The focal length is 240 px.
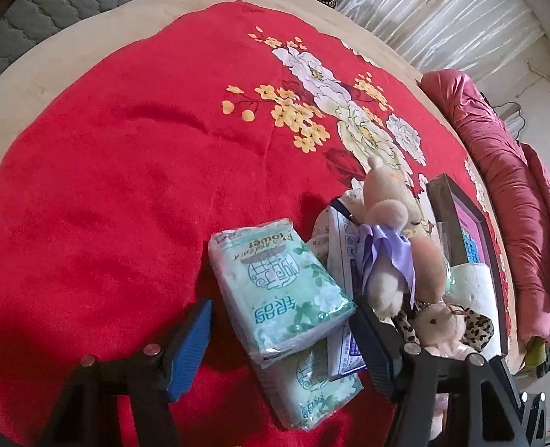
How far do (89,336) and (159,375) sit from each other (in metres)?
0.062

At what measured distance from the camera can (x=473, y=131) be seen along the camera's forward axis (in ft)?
2.412

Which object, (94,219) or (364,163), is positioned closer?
(94,219)

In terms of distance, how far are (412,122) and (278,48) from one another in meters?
0.324

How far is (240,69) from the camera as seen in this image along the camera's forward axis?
9.10 inches

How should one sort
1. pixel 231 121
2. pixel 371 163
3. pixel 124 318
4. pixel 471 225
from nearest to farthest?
pixel 124 318
pixel 371 163
pixel 231 121
pixel 471 225

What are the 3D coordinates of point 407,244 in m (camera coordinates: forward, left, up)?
(0.119, -0.074, -0.011)

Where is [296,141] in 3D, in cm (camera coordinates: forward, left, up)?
(21.5, -2.0, 7.7)

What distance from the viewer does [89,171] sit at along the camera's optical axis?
0.117 m

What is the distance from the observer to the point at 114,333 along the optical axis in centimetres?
9.2

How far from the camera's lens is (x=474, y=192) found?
0.502 meters

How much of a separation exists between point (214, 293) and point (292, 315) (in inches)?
2.02

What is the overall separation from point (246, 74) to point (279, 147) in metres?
0.113

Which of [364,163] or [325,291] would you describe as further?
[364,163]

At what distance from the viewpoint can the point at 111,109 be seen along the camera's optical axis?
142 mm

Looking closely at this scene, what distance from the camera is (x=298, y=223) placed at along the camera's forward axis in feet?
0.572

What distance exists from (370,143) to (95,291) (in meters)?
0.328

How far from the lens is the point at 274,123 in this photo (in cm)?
21.3

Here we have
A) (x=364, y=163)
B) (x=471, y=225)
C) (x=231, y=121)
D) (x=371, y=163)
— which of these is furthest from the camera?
(x=471, y=225)

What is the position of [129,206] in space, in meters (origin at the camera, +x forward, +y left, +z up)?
(0.124, 0.087, 0.011)

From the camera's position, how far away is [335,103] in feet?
0.998

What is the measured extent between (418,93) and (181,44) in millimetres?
913
